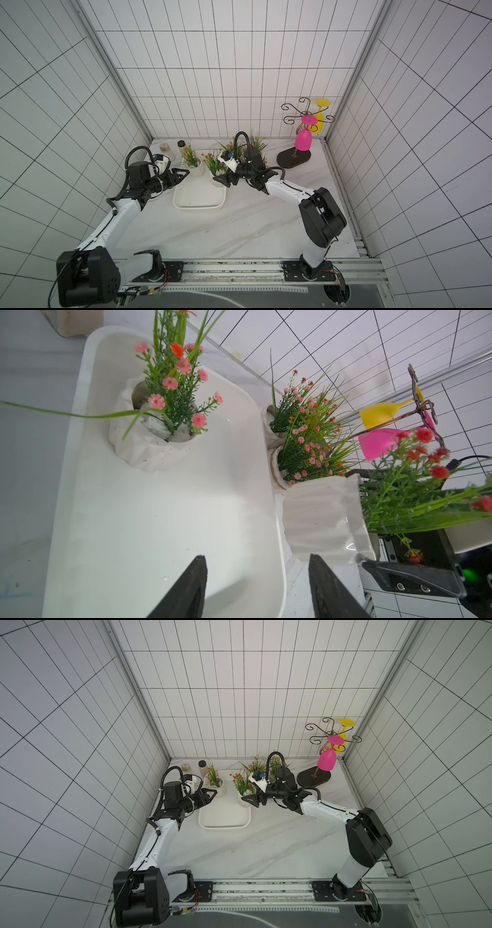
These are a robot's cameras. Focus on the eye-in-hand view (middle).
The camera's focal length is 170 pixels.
Determine the axial distance between the fingertips and the potted gypsophila at pixel (319, 517).
0.072 m.

Left or right of the gripper: the potted gypsophila at pixel (319, 517)?
Right.

Which way should the end effector shift to line up with the storage box at pixel (159, 522), left or right?
Left.

Determine the axial distance between the fingertips and the storage box at pixel (159, 522).
0.104 m.

